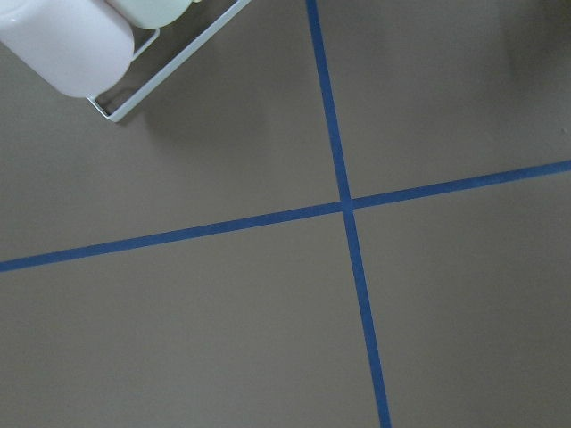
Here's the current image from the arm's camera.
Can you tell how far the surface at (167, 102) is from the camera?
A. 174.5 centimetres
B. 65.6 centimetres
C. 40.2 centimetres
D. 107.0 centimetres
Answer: C.
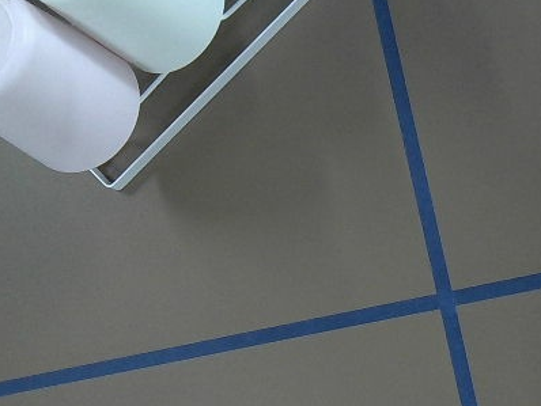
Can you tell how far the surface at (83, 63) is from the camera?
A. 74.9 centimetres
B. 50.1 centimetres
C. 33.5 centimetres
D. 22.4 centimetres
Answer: C.
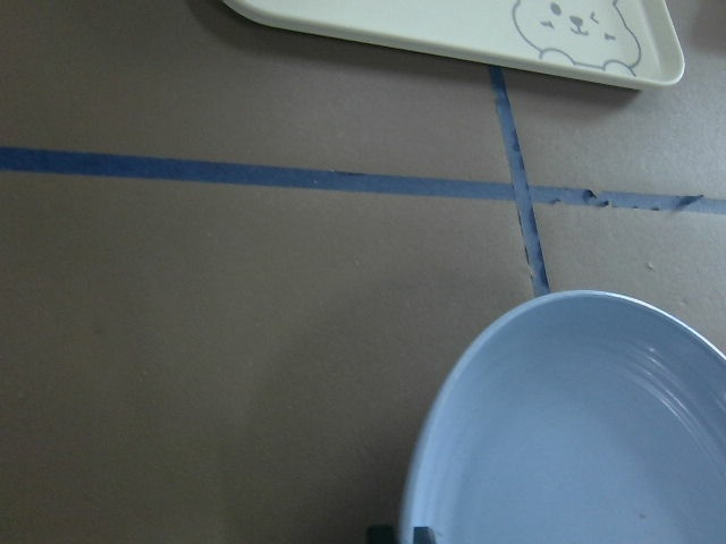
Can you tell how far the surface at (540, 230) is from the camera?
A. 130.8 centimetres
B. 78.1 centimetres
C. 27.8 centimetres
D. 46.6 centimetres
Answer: C.
